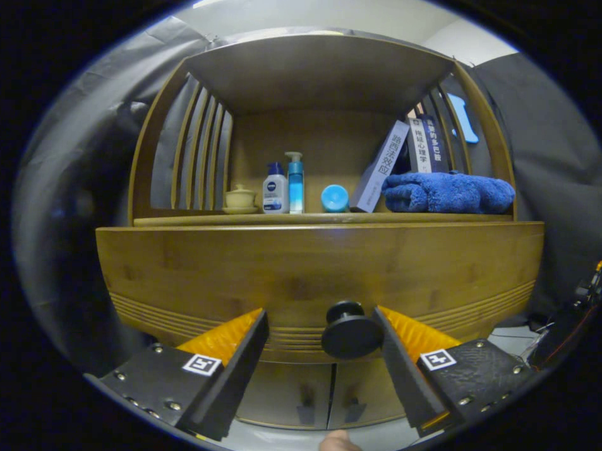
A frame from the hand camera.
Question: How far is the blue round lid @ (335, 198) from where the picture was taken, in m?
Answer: I'd estimate 0.226 meters.

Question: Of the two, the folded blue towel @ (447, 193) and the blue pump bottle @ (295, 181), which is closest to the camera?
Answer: It looks like the folded blue towel is nearer.

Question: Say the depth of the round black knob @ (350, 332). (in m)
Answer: The depth is 0.113 meters.

